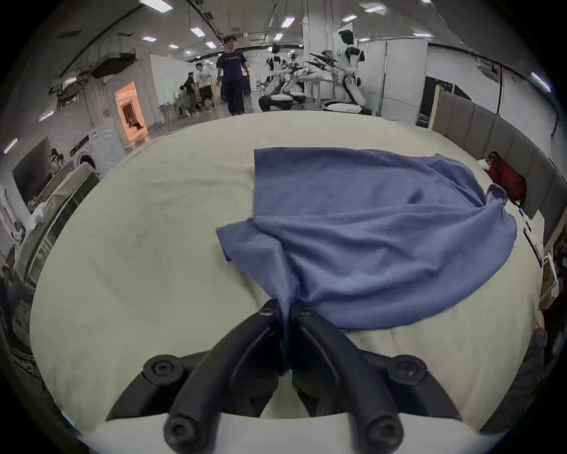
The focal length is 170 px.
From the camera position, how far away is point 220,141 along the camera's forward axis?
413 mm

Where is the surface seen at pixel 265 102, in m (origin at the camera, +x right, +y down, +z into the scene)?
(-0.374, -2.507, 2.755)

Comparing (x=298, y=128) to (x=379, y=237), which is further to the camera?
(x=298, y=128)

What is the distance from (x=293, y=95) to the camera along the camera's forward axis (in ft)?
11.301

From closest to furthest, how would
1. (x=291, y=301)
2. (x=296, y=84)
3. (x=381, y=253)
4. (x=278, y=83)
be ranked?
(x=291, y=301) < (x=381, y=253) < (x=278, y=83) < (x=296, y=84)

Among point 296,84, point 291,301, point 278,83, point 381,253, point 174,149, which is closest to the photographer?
point 291,301

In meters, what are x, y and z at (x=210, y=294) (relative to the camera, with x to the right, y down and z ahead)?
(-0.063, 0.058, 0.129)

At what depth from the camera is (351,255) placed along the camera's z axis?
163mm

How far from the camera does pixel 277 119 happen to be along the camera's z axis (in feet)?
1.834

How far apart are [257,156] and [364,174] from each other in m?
0.175

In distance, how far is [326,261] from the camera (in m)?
0.158

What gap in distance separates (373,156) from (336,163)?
0.084 metres

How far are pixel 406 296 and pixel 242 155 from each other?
359 mm

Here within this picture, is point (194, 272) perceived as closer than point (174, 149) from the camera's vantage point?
Yes

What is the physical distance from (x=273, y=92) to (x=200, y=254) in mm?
3987

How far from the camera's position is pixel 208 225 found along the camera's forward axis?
186 mm

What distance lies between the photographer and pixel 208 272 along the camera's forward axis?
0.472 ft

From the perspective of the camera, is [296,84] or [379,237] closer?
[379,237]

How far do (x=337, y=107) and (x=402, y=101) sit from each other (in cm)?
126.8

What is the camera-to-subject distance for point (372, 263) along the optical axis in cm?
15.7

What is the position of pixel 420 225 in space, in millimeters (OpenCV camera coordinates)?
(190, -3, 184)

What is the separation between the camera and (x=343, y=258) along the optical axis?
0.527 feet

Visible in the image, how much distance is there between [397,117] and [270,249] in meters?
3.302
